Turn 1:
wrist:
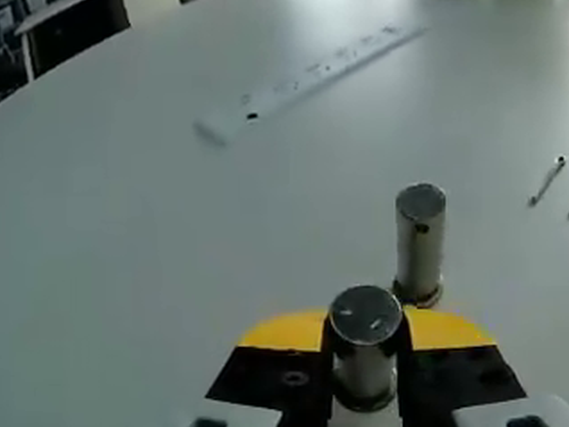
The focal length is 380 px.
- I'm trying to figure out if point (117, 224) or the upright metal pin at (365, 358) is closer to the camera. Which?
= upright metal pin at (365, 358)
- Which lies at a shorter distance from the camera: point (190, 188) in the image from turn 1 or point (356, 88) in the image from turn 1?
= point (190, 188) in the image from turn 1
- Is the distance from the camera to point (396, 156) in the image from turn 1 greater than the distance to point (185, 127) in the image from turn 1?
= no
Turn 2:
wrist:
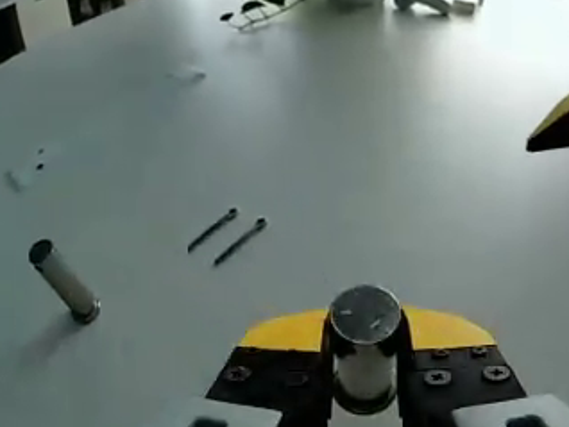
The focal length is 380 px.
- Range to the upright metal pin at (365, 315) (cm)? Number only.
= 10.3
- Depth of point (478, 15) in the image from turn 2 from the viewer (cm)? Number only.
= 65.1
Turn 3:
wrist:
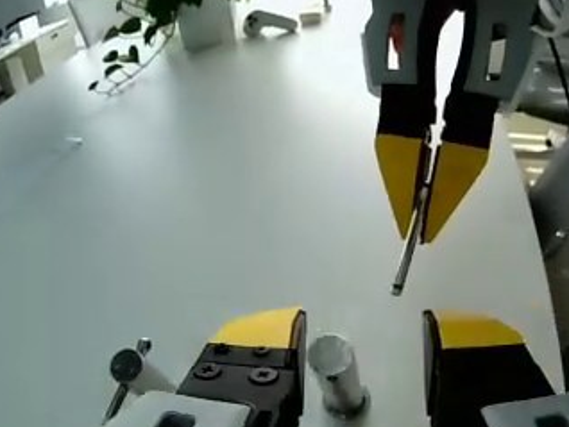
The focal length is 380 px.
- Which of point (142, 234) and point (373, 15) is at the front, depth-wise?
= point (373, 15)
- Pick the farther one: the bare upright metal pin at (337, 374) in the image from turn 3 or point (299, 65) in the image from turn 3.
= point (299, 65) in the image from turn 3
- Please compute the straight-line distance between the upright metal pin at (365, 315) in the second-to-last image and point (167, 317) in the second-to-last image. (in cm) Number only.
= 17.8
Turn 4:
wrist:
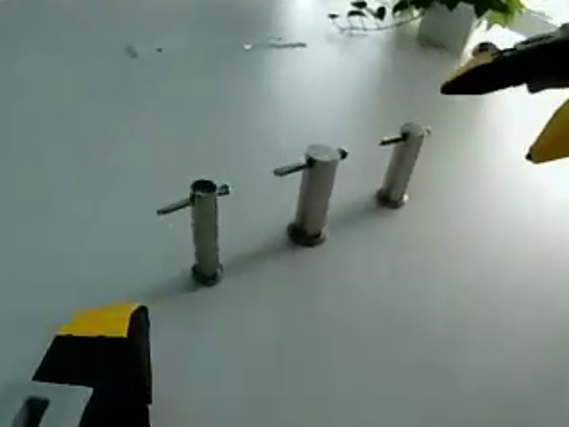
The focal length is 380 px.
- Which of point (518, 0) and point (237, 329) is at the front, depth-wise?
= point (237, 329)
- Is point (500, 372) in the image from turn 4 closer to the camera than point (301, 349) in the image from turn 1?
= no
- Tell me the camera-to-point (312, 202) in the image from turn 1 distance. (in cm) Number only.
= 24.1
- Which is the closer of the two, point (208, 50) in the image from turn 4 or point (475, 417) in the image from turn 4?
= point (475, 417) in the image from turn 4
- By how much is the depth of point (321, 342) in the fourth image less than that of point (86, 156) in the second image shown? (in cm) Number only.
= 18.2
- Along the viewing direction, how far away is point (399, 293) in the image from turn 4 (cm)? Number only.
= 22.5
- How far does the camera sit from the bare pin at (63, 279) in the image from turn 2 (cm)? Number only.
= 21.2
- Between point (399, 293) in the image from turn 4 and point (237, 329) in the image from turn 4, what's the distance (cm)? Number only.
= 10.1
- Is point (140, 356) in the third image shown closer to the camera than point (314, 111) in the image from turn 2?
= yes
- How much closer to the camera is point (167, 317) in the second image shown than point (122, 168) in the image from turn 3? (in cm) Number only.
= 18.4
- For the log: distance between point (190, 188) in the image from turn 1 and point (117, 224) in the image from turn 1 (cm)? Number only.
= 6.5
